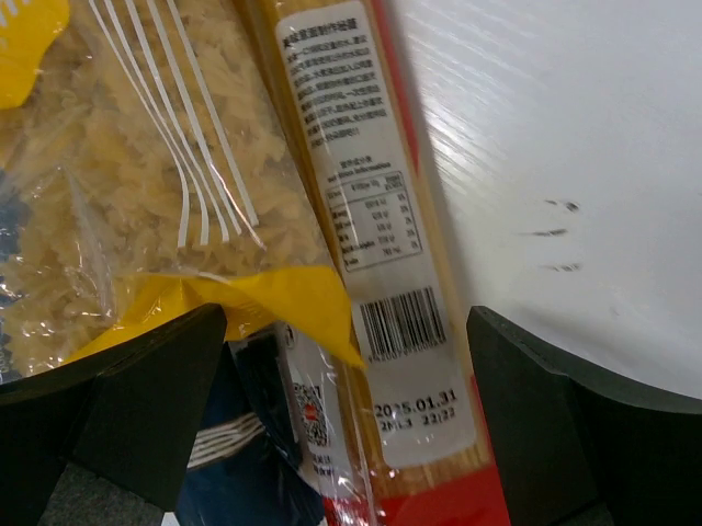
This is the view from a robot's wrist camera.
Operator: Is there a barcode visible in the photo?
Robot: Yes, there is.
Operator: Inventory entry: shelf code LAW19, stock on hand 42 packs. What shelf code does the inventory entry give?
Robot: The shelf code is LAW19.
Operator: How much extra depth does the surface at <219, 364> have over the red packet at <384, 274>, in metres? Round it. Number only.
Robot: 0.03
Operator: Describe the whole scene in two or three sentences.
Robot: Several food packages lie together on a shiny white surface, including a clear bag of small pasta pieces with yellow edges and a long packet with a pale printed label and red parts. A dark blue item sits at the lower left. Two dark gripper fingers reach in from the lower left and lower right.
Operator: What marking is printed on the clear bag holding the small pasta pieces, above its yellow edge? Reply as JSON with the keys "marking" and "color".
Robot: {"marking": "thin lines like fork tines", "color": "white"}
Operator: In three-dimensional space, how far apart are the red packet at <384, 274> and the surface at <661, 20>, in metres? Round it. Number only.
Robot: 0.12
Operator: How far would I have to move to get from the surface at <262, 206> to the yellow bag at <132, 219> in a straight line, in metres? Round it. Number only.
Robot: 0.05
